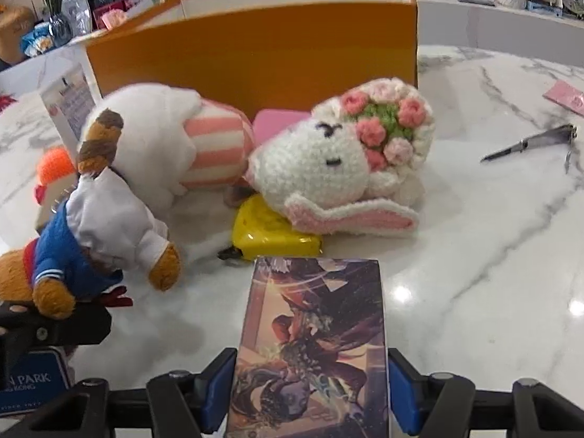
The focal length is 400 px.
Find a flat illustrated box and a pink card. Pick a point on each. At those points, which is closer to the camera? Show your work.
Flat illustrated box: pixel (318, 308), depth ≈ 13.7 cm
Pink card: pixel (581, 102), depth ≈ 35.2 cm
Comparison: 13.7 < 35.2
Answer: flat illustrated box
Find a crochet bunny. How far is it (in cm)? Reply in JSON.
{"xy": [351, 157], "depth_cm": 20.3}
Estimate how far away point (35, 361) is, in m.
0.142
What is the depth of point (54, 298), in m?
0.137
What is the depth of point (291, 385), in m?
0.115
